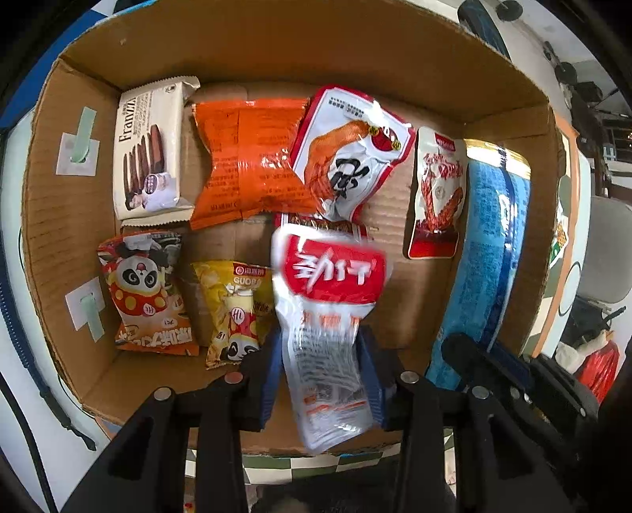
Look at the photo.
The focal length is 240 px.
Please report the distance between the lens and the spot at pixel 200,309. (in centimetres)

Along the camera's viewing axis, the spot at pixel 200,309 is 18.6 centimetres out.

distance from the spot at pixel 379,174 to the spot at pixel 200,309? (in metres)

The estimated distance from the spot at pixel 200,309 to the spot at pixel 379,174 is 0.179 metres.

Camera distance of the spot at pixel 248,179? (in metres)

The range from the camera to the spot at pixel 248,179 is 0.130 metres.

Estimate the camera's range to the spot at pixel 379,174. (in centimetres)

From where the picture was taken, the spot at pixel 379,174 is about 16.4 centimetres away.

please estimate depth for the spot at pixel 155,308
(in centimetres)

In this image, the depth of the spot at pixel 155,308 is roughly 15.3 centimetres.

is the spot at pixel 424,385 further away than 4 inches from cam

No

